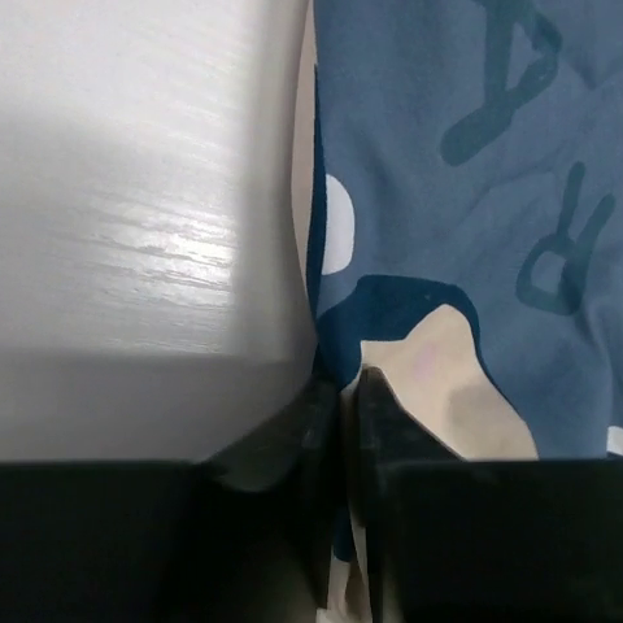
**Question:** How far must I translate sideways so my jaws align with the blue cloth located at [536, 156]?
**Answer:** 6.6 centimetres to the right

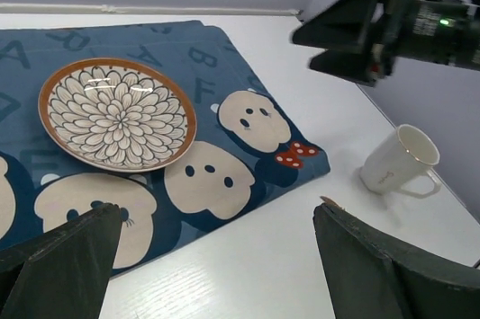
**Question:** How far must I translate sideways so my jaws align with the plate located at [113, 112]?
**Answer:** 15.9 centimetres to the left

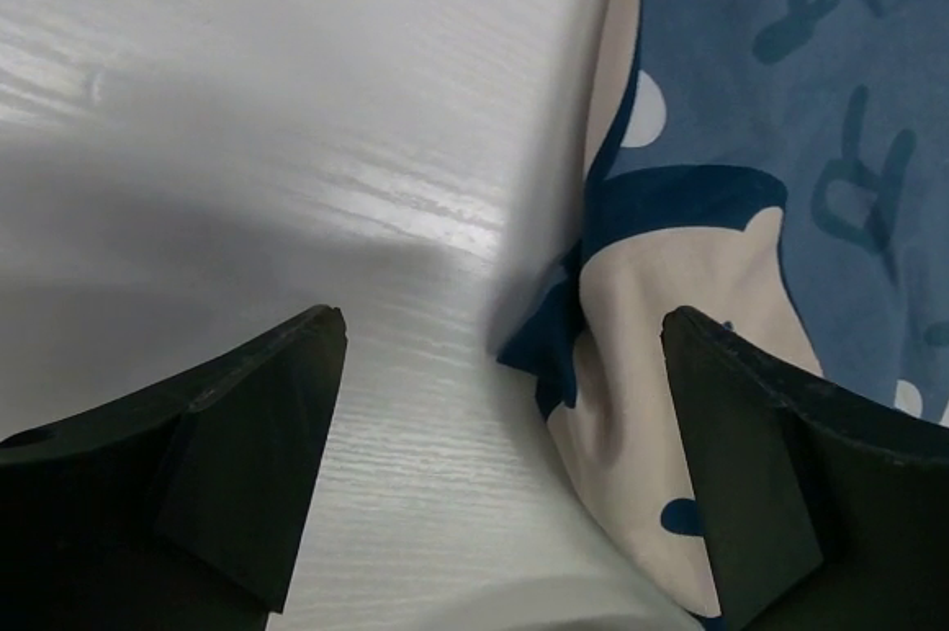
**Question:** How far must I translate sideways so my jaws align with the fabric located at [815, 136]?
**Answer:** 11.1 centimetres to the right

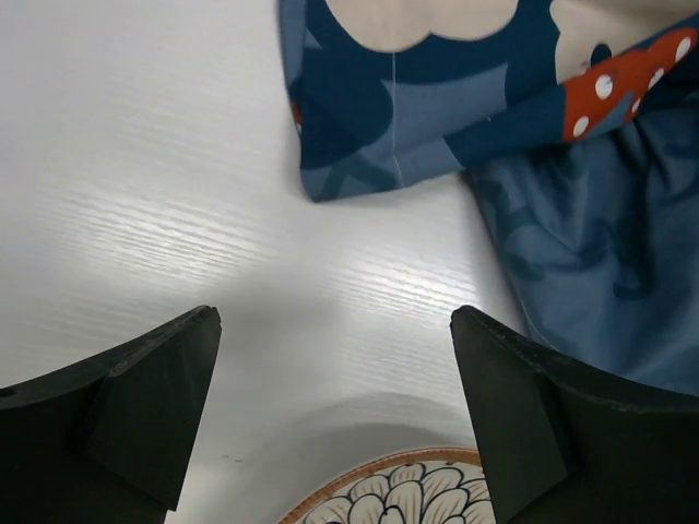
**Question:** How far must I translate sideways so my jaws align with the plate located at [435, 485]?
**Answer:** 4.9 centimetres to the right

